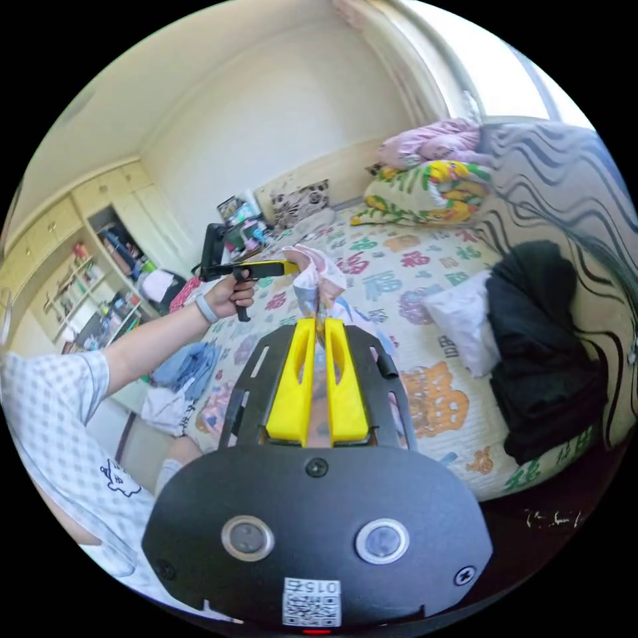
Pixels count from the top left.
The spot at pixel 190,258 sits 202.7 centimetres from the camera.
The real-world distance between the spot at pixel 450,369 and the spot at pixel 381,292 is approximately 33.7 centimetres.
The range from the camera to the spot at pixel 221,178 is 155.8 centimetres.
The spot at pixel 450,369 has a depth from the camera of 34.3 centimetres.
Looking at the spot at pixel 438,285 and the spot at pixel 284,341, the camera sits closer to the spot at pixel 284,341.
